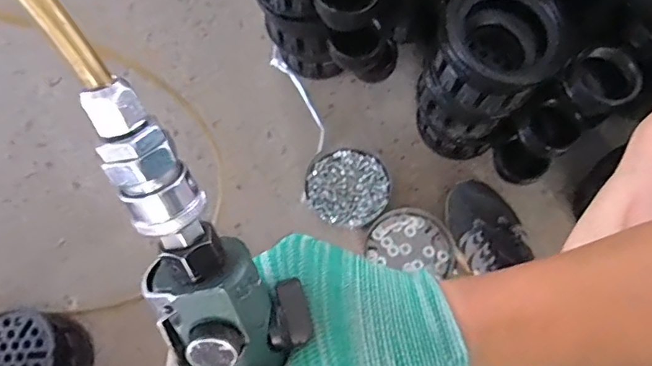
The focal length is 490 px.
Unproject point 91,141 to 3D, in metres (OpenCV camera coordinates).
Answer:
(-0.382, -0.067, 0.826)

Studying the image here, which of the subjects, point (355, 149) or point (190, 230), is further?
point (355, 149)

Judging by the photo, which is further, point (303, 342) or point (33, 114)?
point (33, 114)

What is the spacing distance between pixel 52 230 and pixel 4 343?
0.17m

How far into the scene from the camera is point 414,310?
215 millimetres

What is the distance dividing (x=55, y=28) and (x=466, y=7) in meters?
0.52

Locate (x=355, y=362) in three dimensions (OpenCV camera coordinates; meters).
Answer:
(0.012, 0.073, 0.198)

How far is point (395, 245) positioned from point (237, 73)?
397 mm

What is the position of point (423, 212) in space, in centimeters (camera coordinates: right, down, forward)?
(15.1, 4.6, 75.0)

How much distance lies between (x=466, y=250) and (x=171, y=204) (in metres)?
0.60

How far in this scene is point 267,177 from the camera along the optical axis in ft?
2.62

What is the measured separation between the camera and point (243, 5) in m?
0.87

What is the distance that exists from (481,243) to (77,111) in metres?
0.68

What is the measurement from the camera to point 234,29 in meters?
0.87

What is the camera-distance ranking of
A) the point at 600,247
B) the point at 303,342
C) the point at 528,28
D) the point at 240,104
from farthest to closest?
the point at 240,104
the point at 528,28
the point at 600,247
the point at 303,342

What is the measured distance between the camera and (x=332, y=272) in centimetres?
21.7

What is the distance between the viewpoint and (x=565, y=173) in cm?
75.3

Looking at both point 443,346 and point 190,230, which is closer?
point 190,230

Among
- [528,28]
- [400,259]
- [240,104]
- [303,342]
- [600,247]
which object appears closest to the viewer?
[303,342]

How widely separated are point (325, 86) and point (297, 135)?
10.4 cm

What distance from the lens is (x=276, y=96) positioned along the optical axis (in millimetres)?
837

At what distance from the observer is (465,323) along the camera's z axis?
213 mm

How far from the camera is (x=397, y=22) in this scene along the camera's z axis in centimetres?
79.3
